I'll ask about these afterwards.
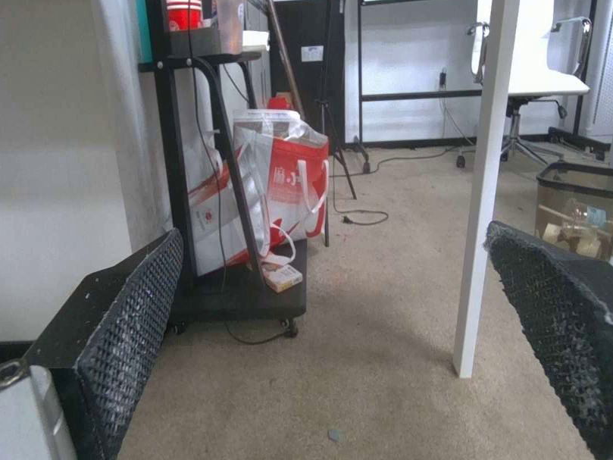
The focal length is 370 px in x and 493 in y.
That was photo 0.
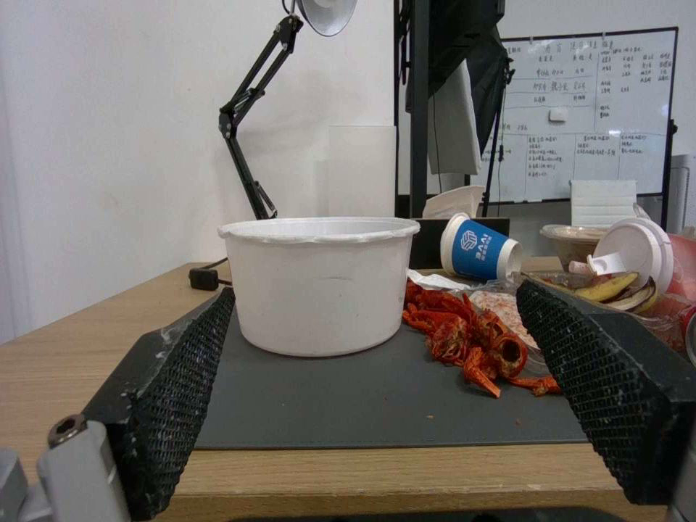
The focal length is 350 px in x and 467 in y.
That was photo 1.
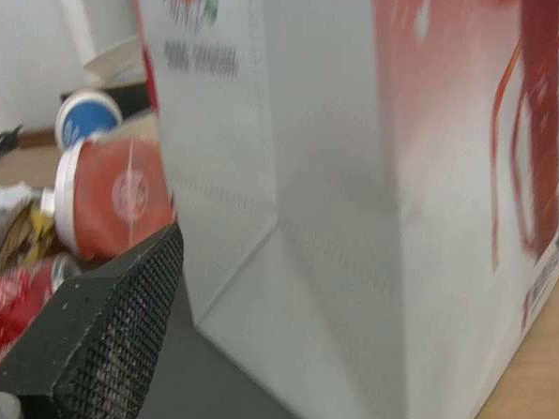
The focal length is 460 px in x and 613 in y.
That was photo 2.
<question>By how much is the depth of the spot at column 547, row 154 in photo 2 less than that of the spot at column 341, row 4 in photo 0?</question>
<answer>2.28 m</answer>
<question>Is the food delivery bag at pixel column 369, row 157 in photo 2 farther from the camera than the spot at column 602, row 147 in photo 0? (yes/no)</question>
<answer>No</answer>
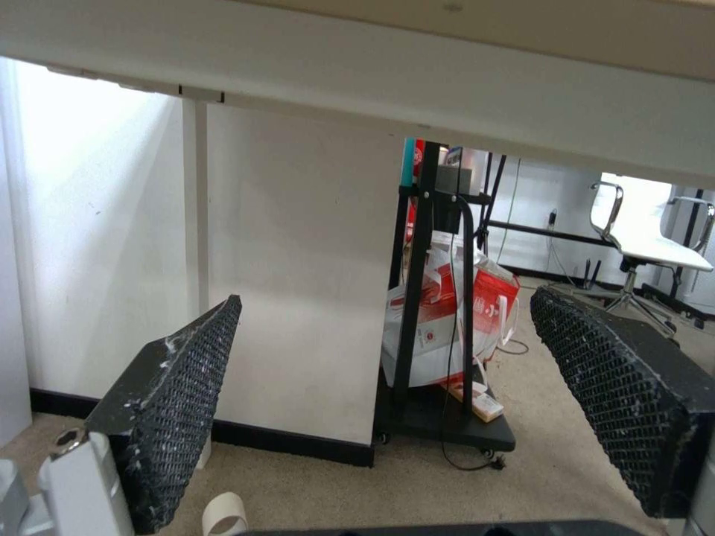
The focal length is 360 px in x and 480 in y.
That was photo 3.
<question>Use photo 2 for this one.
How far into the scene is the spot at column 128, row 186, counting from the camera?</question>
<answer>About 0.45 m</answer>
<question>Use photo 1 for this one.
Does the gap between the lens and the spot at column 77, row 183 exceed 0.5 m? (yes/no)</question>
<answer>Yes</answer>
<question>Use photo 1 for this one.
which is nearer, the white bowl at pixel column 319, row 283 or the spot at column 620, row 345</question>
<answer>The spot at column 620, row 345</answer>
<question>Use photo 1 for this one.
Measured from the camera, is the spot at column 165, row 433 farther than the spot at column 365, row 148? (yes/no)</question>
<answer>No</answer>
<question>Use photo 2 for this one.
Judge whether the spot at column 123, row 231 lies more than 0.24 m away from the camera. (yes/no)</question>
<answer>Yes</answer>
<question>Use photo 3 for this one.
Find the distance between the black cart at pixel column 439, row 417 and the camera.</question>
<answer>About 1.05 m</answer>
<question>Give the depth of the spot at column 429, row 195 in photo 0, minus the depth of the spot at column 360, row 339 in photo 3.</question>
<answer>1.03 m</answer>
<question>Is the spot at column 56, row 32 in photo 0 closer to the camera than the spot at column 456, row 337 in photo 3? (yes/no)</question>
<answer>Yes</answer>
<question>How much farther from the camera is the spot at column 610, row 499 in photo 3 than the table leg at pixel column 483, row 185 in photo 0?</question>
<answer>0.26 m</answer>
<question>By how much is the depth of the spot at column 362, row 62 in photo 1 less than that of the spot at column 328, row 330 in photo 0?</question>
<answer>0.31 m</answer>
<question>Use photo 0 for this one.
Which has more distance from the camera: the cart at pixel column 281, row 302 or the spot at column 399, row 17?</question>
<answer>The spot at column 399, row 17</answer>
